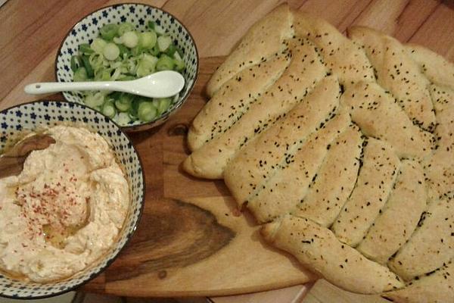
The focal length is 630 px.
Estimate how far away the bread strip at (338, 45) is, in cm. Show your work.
Edge pixels: (298, 11), (362, 80)
Physical span across the view ≈ 8.2 cm
Apparent span = sqrt((362 - 298)^2 + (80 - 11)^2) = 94 px
Depth = focal length * physical span / apparent span = 630 * 8.2 / 94 = 55.0 cm
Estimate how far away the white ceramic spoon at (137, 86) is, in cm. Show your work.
Edge pixels: (25, 86), (184, 85)
Physical span across the view ≈ 13.9 cm
Apparent span = sqrt((184 - 25)^2 + (86 - 85)^2) = 159 px
Depth = focal length * physical span / apparent span = 630 * 13.9 / 159 = 55.1 cm
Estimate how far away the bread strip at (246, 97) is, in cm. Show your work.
Edge pixels: (186, 171), (313, 45)
Physical span across the view ≈ 15.3 cm
Apparent span = sqrt((313 - 186)^2 + (171 - 45)^2) = 179 px
Depth = focal length * physical span / apparent span = 630 * 15.3 / 179 = 53.8 cm
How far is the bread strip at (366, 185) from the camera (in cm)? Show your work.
Edge pixels: (386, 143), (347, 244)
Physical span across the view ≈ 8.6 cm
Apparent span = sqrt((386 - 347)^2 + (244 - 143)^2) = 108 px
Depth = focal length * physical span / apparent span = 630 * 8.6 / 108 = 50.2 cm
